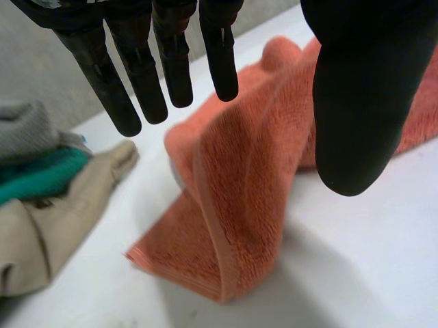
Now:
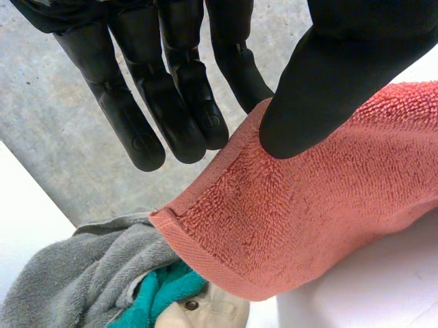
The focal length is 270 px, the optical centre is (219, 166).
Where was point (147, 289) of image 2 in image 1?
out of view
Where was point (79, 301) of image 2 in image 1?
out of view
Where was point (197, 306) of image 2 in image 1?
[50, 205]
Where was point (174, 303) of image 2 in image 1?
[15, 200]
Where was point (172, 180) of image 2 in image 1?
[53, 79]
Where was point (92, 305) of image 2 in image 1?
out of view
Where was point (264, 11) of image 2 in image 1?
out of view
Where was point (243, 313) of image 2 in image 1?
[96, 208]
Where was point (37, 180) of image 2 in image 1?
out of view
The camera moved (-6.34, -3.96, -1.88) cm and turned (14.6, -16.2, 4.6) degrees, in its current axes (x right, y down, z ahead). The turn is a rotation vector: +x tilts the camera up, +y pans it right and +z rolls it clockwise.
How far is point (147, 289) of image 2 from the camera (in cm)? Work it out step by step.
Match in image 1: out of view, so can't triangulate
Estimated depth: about 30.4 cm
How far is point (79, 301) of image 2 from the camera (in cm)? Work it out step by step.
Match in image 1: out of view, so can't triangulate
Estimated depth: about 30.5 cm
